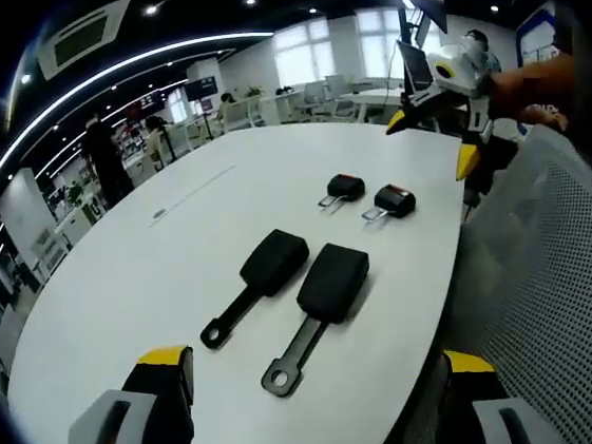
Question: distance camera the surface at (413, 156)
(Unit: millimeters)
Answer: About 444 millimeters.

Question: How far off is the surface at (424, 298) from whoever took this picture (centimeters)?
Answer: About 19 centimeters.

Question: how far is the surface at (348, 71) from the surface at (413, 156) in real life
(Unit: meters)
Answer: About 3.89 meters.

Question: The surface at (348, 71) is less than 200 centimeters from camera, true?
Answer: No.

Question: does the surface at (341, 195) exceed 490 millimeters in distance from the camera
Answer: No.

